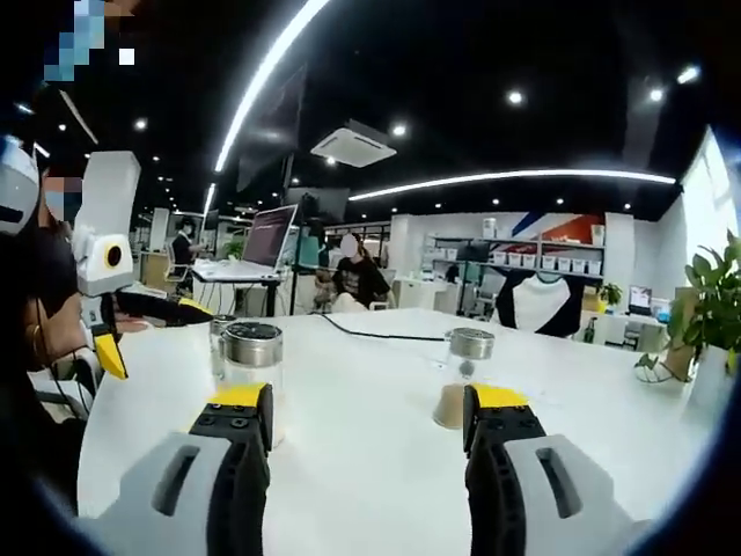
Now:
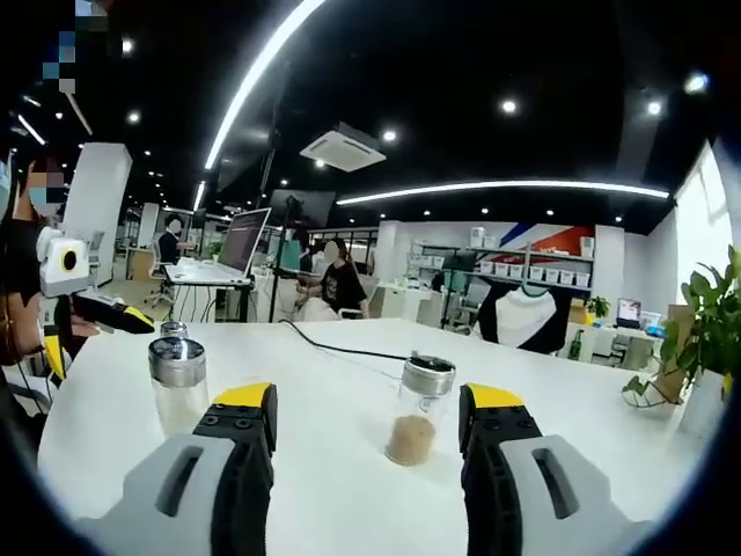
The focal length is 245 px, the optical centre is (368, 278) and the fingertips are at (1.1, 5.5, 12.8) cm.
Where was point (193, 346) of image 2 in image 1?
[270, 328]
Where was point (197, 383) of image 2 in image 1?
[275, 363]
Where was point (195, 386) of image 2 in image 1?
[273, 365]
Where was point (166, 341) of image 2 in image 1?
[241, 325]
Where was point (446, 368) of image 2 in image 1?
[487, 336]
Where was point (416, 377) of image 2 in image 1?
[463, 343]
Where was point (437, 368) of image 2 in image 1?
[480, 336]
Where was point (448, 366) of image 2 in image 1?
[488, 334]
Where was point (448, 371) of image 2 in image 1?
[489, 338]
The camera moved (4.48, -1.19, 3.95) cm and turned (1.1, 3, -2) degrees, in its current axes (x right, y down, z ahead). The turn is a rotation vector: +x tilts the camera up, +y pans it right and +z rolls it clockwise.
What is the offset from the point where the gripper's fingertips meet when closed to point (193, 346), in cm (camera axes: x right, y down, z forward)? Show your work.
Match in image 1: (270, 328)
Lens distortion: too large to triangulate
Estimated depth: about 16.8 cm
Right of the camera: about -15.2 cm
Down from the camera: about 6.0 cm
From the fingertips = (right, down, depth) - fingertips = (-15.2, 6.0, 16.8) - (1.1, 5.5, 12.8) = (-16.3, 0.5, 4.0) cm
Between the fingers? no
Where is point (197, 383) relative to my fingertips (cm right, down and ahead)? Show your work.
Match in image 1: (275, 363)
Lens distortion: too large to triangulate
Estimated depth: about 14.8 cm
Right of the camera: about -13.8 cm
Down from the camera: about 8.5 cm
From the fingertips = (right, down, depth) - fingertips = (-13.8, 8.5, 14.8) - (1.1, 5.5, 12.8) = (-14.9, 3.0, 2.0) cm
Between the fingers? no
